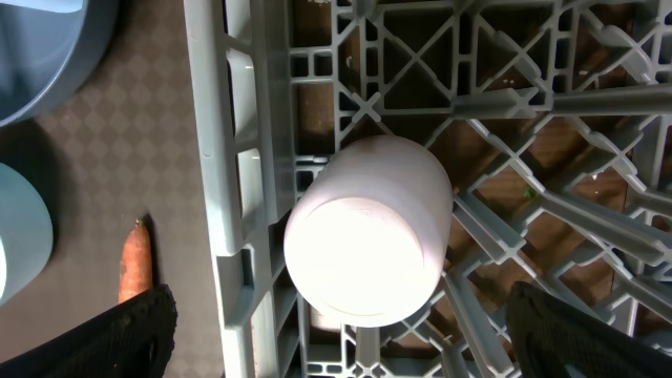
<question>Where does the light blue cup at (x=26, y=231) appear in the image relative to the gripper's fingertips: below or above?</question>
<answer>Above</answer>
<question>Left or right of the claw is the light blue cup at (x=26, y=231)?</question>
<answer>Left</answer>
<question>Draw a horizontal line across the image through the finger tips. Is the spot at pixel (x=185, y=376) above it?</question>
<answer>No</answer>
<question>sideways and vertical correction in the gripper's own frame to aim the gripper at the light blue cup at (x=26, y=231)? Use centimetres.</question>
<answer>20.0cm left, then 4.6cm down</answer>
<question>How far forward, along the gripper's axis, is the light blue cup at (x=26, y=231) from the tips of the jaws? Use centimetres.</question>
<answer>11.5cm</answer>
